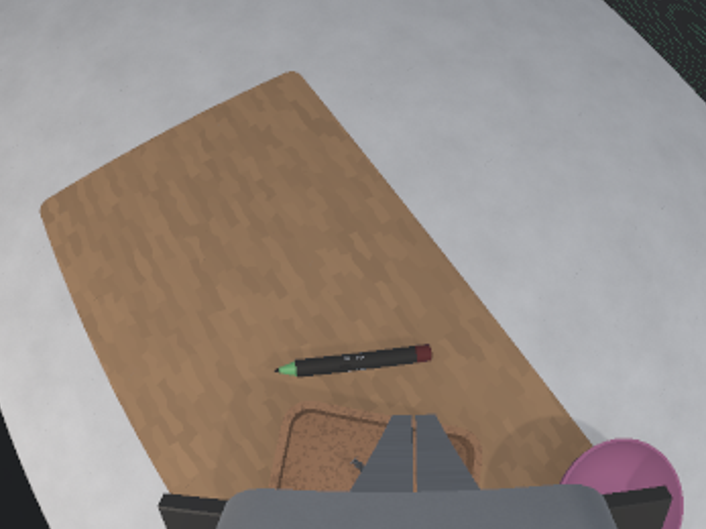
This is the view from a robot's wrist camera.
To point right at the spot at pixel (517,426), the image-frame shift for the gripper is down.
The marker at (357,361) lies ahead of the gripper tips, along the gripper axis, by 27 centimeters.
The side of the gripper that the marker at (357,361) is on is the left.
